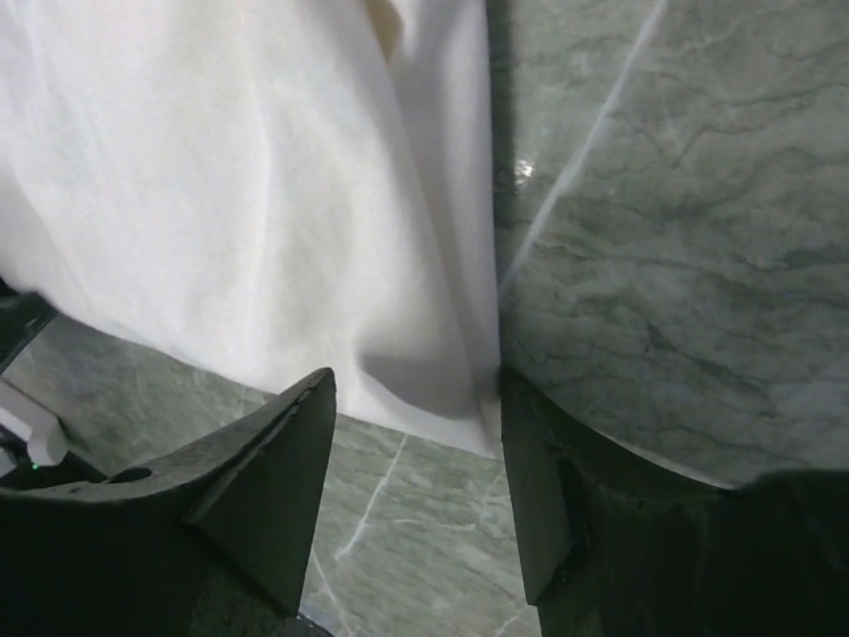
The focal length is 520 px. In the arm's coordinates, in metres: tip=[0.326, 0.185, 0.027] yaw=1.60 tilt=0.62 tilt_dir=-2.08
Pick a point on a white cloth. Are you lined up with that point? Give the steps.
White cloth: at (246, 182)
Spot straight below the gripper: (416, 380)
Offset right in the picture ≈ -0.054 m
Offset up in the picture ≈ 0.050 m
Picture right, in the arm's axes = (cos(yaw), sin(yaw)) = (cos(1.60), sin(1.60)) = (-0.029, 1.000)
Picture up, in the arm's axes = (-sin(yaw), cos(yaw)) = (-1.000, -0.029)
Move = offset right × picture right + offset up × picture up = -0.054 × (-0.029, 1.000) + 0.050 × (-1.000, -0.029) = (-0.048, -0.055) m
Goal = tip + move = (0.326, 0.185) + (-0.048, -0.055) = (0.278, 0.130) m
Length of the move = √((-0.048)² + (-0.055)²) = 0.073 m
Lined up (within 0.02 m)? 0.073 ≥ 0.02, so no
